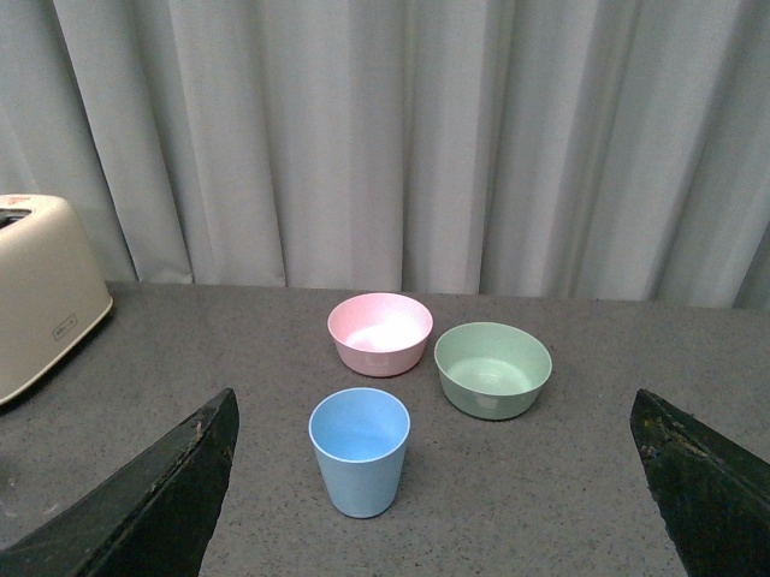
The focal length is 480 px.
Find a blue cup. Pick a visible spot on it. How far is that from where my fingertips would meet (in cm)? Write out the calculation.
Where the fingertips would meet: at (423, 401), depth ≈ 10.0 cm
Blue cup: at (359, 426), depth ≈ 41.4 cm
Ahead = object depth - fingertip depth = 41.4 - 10.0 = 31.4 cm
Right of the fingertips ≈ -3.1 cm
Down from the fingertips ≈ 9.2 cm
Distance = √(ahead² + right² + down²) = √(31.4² + (-3.1)² + 9.2²) = 32.9 cm
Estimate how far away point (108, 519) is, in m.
0.06
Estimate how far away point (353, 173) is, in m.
0.61
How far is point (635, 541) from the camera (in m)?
0.37
